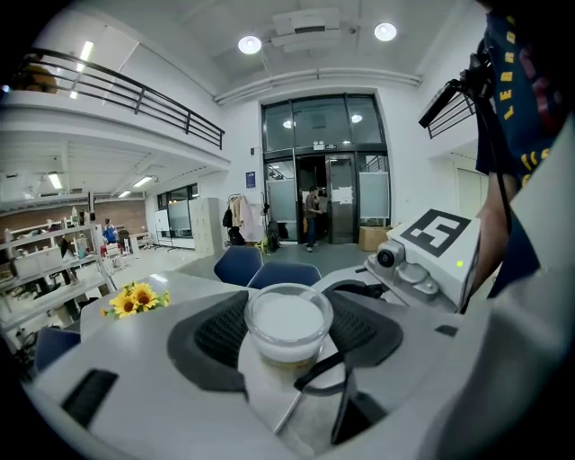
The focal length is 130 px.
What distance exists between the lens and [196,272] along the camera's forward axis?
2562mm

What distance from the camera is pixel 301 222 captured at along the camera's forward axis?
3815mm

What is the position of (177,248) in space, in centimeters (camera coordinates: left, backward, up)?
(426.8, -438.2, -81.3)

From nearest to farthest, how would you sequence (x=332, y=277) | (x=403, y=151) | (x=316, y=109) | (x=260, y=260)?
(x=332, y=277) < (x=260, y=260) < (x=403, y=151) < (x=316, y=109)

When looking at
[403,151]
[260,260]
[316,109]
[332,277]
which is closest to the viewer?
[332,277]

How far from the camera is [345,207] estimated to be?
11.488ft

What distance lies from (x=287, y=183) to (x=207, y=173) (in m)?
2.67

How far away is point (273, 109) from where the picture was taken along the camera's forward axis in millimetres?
3514

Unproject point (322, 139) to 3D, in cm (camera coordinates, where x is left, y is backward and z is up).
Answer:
(-97.6, -338.4, 249.1)

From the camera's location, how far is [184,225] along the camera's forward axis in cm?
425.8

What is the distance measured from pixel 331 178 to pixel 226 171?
3.07 meters

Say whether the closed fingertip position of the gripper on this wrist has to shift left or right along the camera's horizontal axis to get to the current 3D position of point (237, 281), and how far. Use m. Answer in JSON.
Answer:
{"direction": "left", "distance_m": 0.369}

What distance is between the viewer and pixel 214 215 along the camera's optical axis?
3.75 meters

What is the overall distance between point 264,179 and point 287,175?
25.82 inches

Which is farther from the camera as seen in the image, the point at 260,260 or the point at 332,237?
the point at 332,237

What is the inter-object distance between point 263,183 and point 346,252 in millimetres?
2835

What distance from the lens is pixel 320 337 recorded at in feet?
0.21

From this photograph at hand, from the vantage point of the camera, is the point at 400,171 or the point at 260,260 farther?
the point at 400,171

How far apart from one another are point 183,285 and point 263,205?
310.8cm

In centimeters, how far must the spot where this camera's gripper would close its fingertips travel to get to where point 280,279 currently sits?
56.6

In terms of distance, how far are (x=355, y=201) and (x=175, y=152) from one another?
171.98 inches

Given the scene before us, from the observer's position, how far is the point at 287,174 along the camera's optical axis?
371.6cm

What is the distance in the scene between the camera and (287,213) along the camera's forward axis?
382.7 centimetres

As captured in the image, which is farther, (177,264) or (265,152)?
(265,152)

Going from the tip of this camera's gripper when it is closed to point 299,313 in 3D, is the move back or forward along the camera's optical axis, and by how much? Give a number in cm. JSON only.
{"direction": "back", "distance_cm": 3.1}

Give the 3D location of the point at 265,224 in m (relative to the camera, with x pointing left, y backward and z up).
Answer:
(0.593, -3.601, 0.091)

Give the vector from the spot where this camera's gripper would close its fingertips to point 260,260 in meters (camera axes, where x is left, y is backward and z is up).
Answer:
(0.193, -0.809, -0.181)
